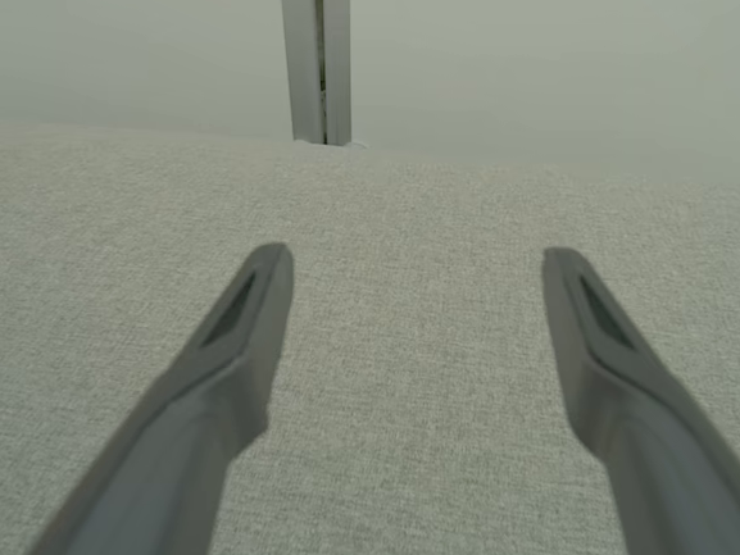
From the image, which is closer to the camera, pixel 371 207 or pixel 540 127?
pixel 371 207

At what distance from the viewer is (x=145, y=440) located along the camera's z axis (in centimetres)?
7.4

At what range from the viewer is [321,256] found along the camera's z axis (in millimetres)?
337

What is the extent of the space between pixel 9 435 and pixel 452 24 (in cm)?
60.1

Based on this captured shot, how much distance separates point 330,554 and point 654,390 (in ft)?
0.54

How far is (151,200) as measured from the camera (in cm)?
38.8

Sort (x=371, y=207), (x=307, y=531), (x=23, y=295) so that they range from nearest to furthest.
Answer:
(x=307, y=531)
(x=23, y=295)
(x=371, y=207)

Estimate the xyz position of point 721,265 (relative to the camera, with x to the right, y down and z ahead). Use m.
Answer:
(0.193, -0.006, 0.340)

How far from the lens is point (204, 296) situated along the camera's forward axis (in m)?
0.31

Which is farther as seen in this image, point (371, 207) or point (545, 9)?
point (545, 9)

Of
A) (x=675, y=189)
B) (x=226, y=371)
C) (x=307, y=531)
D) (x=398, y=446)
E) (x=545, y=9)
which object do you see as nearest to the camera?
(x=226, y=371)

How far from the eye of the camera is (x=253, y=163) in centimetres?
44.2

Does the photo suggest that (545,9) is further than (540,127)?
No

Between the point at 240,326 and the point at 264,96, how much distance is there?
73.2 centimetres

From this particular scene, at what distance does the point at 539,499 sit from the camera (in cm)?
22.7

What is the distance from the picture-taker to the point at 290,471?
9.32 inches

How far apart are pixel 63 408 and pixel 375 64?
574mm

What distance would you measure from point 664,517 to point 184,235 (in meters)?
0.32

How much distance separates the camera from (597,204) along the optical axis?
395mm

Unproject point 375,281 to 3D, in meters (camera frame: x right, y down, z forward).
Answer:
(0.003, 0.002, 0.321)

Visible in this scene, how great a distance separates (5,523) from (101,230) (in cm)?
17.7

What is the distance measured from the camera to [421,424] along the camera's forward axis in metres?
0.25

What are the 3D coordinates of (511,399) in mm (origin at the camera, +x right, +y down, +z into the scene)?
(58, 49, 261)
